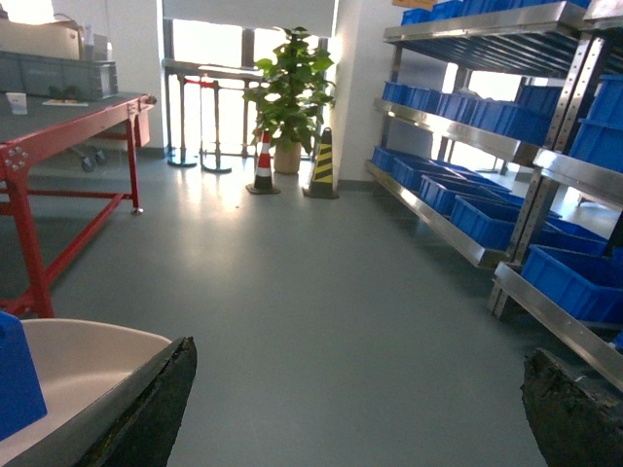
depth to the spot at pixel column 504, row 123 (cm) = 188.8
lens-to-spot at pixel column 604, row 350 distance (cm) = 136.9
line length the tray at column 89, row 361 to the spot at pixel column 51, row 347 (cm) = 2.7
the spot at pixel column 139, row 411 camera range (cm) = 7.4
